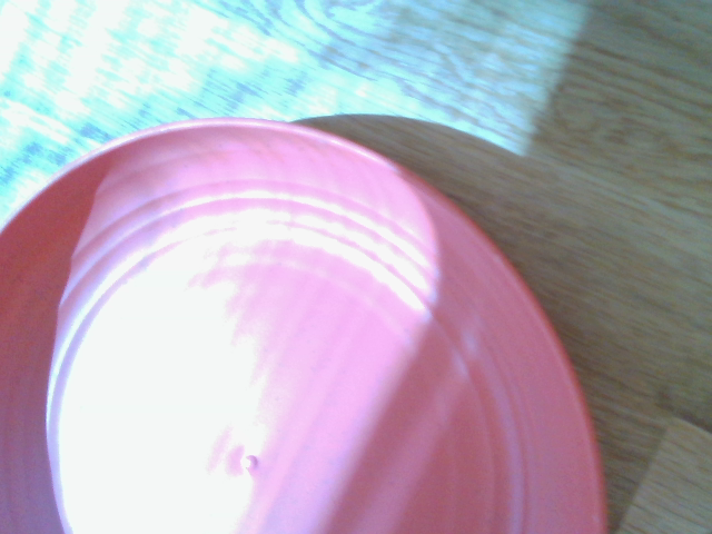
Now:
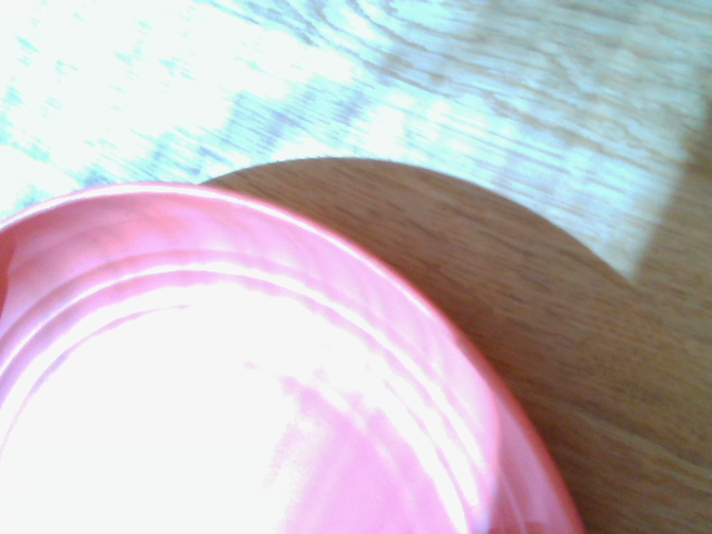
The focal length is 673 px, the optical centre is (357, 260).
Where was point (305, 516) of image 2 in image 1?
[247, 395]
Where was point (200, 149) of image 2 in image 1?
[178, 109]
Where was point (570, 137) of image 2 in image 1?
[456, 113]
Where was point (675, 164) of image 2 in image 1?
[527, 134]
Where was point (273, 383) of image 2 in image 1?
[227, 292]
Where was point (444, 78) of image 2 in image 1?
[367, 66]
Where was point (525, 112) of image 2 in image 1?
[425, 94]
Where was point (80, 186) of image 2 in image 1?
[76, 136]
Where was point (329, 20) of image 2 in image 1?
[283, 19]
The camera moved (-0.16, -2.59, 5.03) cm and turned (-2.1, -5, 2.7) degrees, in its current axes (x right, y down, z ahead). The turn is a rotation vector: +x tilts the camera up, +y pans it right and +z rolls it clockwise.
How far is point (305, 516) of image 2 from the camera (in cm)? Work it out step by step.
In image 1: (247, 395)
Lens distortion: small
With the camera's turn undone = (247, 395) rotated by (2.1, 5, -2.7) degrees = (313, 372)
Parallax in y = 372 - 516 = -144 px
Pixels from centre = 372 - 260 = 112 px
Depth = (focal length · move down - pixels from centre · move ahead) / parallax = (673 · (-2.59) - 112 · 5.03) / (-144) = (-1743.07 - 563.36) / (-144) = -2306.43 / (-144) = 16.0 cm
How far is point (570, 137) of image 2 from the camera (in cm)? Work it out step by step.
In image 1: (456, 113)
Lens distortion: small
With the camera's turn undone = (456, 113) rotated by (2.1, 5, -2.7) degrees = (510, 78)
Parallax in x = 510 - 570 = -60 px
Pixels from centre = 510 - 357 = 153 px
Depth = (focal length · move right - pixels from centre · move ahead) / parallax = (673 · (-0.16) - 153 · 5.03) / (-60) = (-107.68 - 769.59) / (-60) = -877.27 / (-60) = 14.6 cm
